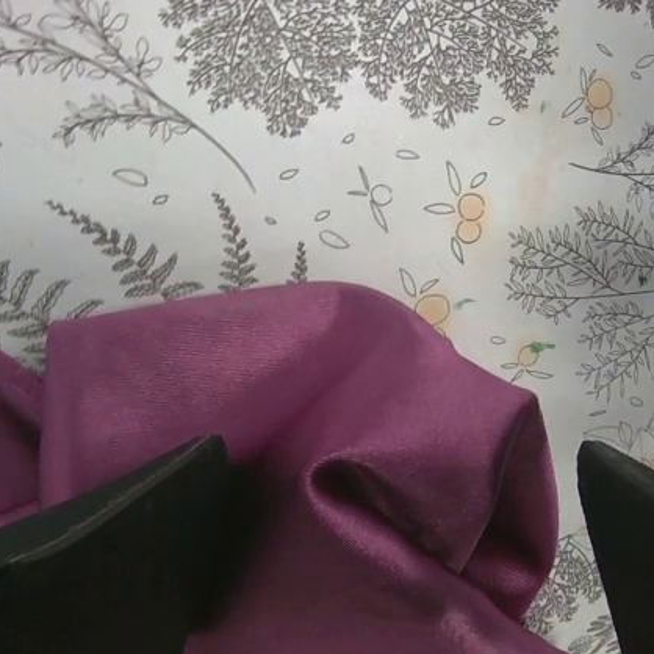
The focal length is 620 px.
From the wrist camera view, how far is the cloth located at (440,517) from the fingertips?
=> 1.9 centimetres
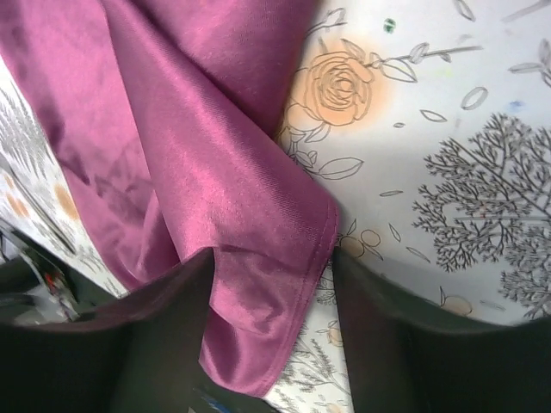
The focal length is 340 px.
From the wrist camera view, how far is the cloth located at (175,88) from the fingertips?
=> 7.8 centimetres
